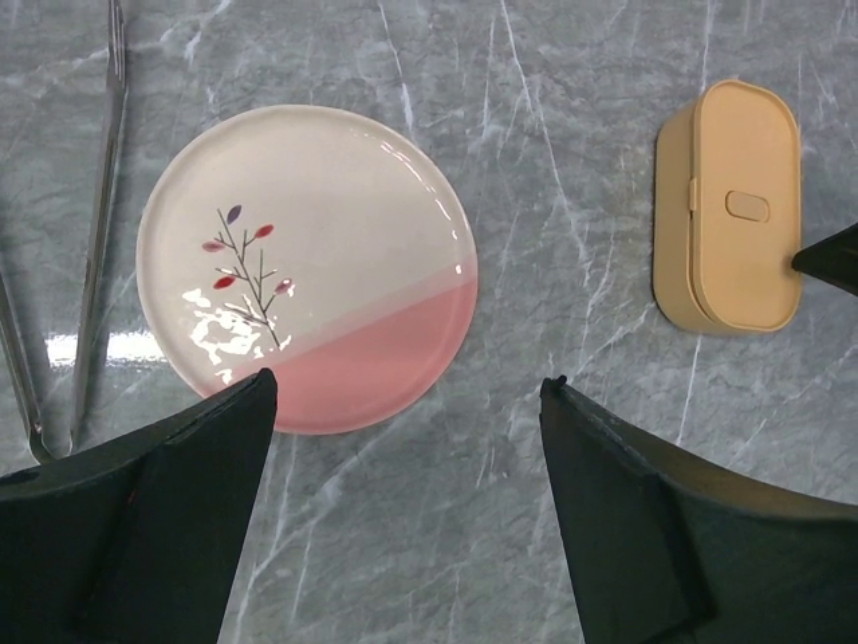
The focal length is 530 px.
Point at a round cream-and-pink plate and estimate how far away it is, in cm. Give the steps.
Position in the image: (309, 254)
Opposite edges: (152, 195), (463, 337)
Span in pixels = √((463 - 152)² + (337 - 195)²) = 342 px
Physical span ≈ 21.0 cm
Depth = focal length × physical span / span in pixels = 530 × 21.0 / 342 = 32.5 cm
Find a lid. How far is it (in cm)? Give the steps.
Position in the image: (746, 184)
Opposite edges: (745, 83), (745, 329)
Span in pixels = 329 - 83 = 246 px
Physical span ≈ 18.9 cm
Depth = focal length × physical span / span in pixels = 530 × 18.9 / 246 = 40.7 cm
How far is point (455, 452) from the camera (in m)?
0.358
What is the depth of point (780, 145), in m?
0.407
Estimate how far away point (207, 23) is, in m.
0.336
